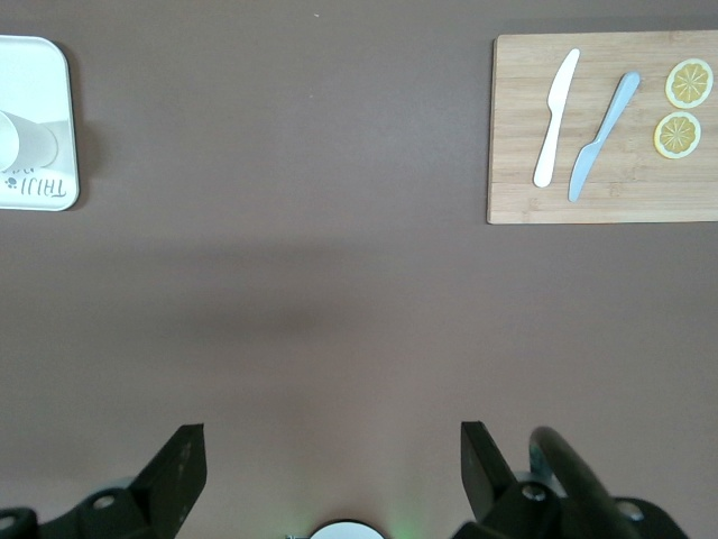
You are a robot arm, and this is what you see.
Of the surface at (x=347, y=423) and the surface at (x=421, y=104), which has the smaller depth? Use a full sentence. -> In the depth comparison of the surface at (x=347, y=423) and the surface at (x=421, y=104), the closer one is the surface at (x=421, y=104).
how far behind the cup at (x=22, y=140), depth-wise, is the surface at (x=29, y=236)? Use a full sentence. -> How much farther the surface at (x=29, y=236) is than the cup at (x=22, y=140) from the camera: 9.2 centimetres.
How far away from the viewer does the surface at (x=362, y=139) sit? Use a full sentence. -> The surface at (x=362, y=139) has a depth from the camera of 58.2 centimetres.
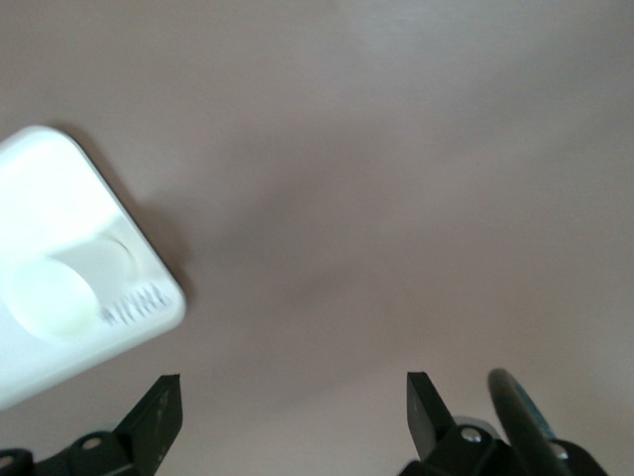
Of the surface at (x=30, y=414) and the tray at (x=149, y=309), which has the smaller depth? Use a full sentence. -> In the depth comparison of the surface at (x=30, y=414) and the tray at (x=149, y=309), the closer one is the tray at (x=149, y=309).
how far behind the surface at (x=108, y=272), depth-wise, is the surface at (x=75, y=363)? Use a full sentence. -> How much farther the surface at (x=75, y=363) is than the surface at (x=108, y=272) from the camera: 7.7 centimetres.
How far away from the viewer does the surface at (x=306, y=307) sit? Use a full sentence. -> The surface at (x=306, y=307) has a depth from the camera of 39.5 centimetres.
